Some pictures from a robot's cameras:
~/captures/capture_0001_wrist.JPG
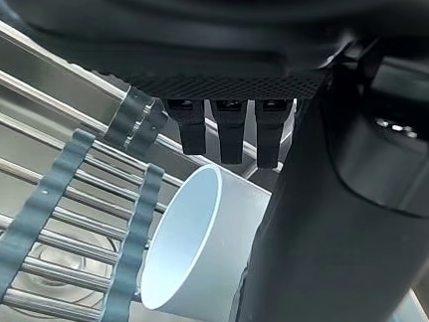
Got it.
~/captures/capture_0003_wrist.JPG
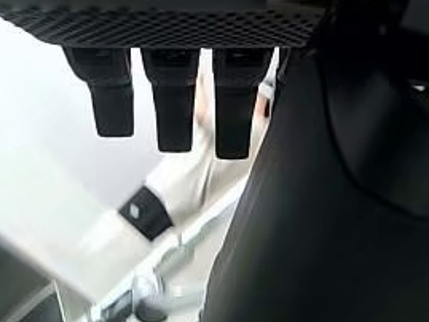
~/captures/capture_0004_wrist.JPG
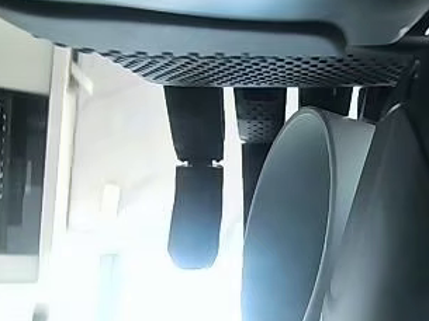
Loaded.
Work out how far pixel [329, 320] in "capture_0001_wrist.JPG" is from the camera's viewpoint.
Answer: About 2.9 in
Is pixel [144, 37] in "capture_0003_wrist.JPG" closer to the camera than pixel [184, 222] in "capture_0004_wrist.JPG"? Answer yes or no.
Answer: Yes
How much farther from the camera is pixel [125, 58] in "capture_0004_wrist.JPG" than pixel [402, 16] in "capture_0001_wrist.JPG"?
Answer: 1.7 in
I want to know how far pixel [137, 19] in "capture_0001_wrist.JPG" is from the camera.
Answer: About 1.9 in
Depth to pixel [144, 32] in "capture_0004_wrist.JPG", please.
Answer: About 2.7 in
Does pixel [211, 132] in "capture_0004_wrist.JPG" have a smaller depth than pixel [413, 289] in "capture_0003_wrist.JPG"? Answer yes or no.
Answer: No
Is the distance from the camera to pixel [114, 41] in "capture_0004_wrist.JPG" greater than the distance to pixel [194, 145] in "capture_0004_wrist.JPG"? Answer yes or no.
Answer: No
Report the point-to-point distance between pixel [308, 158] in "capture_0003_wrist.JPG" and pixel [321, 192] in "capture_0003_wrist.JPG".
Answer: About 0.2 in
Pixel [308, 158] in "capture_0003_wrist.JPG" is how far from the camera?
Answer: About 2.7 in
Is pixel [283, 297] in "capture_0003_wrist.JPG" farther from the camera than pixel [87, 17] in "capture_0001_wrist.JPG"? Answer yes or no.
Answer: Yes
